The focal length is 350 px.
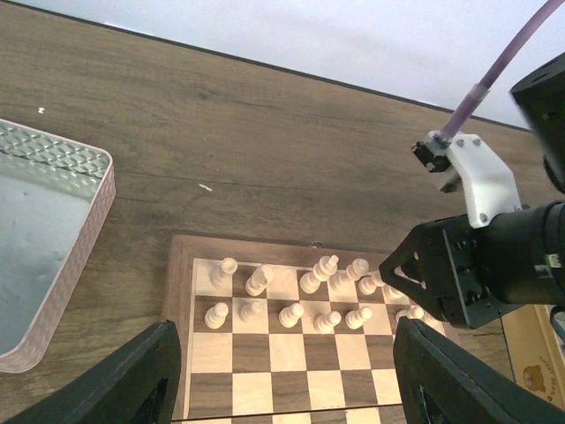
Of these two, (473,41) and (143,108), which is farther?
(473,41)

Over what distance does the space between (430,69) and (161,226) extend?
21.26 inches

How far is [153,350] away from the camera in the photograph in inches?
3.02

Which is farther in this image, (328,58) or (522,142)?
(522,142)

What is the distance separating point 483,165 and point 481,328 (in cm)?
25.4

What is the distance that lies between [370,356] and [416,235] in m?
0.13

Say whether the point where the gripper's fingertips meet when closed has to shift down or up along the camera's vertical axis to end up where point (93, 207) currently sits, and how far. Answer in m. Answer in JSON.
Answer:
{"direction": "up", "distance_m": 0.041}

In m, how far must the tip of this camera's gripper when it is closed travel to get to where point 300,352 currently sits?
0.21

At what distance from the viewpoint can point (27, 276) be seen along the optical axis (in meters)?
0.27

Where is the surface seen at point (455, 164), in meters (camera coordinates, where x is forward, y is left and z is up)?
(0.231, -0.114, 0.034)

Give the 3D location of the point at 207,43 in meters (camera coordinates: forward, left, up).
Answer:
(0.521, 0.119, 0.260)

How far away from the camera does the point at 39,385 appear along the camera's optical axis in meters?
0.24

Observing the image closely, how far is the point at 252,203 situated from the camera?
382mm

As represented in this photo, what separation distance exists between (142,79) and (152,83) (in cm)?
1.2

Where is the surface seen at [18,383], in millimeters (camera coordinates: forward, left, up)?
(233, 183, -115)

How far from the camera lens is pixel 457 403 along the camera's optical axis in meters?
0.06

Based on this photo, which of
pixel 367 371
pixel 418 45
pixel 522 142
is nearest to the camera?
pixel 367 371

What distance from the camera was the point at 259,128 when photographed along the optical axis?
1.470 feet

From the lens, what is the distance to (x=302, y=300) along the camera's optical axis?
31.4 centimetres

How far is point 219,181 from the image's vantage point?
0.38 metres

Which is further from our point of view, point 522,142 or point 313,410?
point 522,142

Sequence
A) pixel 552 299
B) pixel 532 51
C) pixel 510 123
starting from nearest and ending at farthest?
pixel 552 299 → pixel 532 51 → pixel 510 123

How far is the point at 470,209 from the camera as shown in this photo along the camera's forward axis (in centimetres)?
21.7

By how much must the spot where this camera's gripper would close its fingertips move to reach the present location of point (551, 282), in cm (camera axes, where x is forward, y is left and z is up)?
(8.4, -13.8, 0.0)

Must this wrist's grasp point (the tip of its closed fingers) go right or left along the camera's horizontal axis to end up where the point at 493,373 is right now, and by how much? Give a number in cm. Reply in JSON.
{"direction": "right", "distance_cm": 3.7}

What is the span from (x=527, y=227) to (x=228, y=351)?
0.22m

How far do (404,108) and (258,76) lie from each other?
0.27 meters
